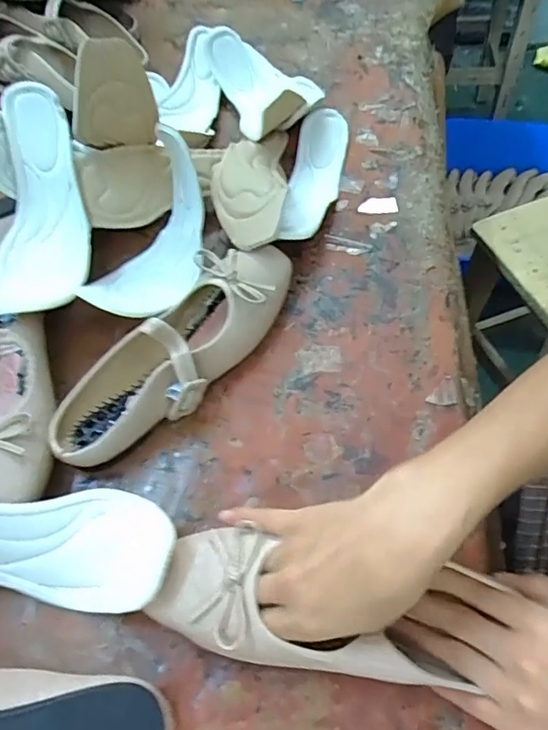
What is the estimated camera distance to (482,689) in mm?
299

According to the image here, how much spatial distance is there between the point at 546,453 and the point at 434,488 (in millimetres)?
70

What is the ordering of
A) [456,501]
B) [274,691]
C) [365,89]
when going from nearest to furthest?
1. [456,501]
2. [274,691]
3. [365,89]

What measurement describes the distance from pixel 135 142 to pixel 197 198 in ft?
0.288

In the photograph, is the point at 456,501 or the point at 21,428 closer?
the point at 456,501

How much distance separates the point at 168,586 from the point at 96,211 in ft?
1.151

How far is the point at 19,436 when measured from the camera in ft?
1.311

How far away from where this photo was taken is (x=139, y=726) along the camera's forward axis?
31.2 cm

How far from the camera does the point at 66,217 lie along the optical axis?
49.7 cm

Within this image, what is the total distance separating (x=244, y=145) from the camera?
562 millimetres

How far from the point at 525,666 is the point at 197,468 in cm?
25.1

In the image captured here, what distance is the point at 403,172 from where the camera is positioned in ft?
1.871

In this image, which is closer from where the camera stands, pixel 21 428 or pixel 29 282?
pixel 21 428

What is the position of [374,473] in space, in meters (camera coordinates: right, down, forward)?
(0.078, 0.082, 0.406)

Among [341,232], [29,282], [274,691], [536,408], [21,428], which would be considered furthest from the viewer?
[341,232]

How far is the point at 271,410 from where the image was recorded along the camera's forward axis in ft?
1.438

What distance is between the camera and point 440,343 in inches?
17.92

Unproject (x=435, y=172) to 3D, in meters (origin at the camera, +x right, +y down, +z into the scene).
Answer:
(0.175, -0.209, 0.564)

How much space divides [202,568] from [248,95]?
0.565 m

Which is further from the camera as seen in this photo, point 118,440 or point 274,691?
point 118,440

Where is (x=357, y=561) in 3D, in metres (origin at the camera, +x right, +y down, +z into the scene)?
(0.044, 0.103, 0.281)

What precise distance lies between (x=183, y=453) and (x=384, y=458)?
0.159 metres

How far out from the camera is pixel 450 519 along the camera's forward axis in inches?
10.65
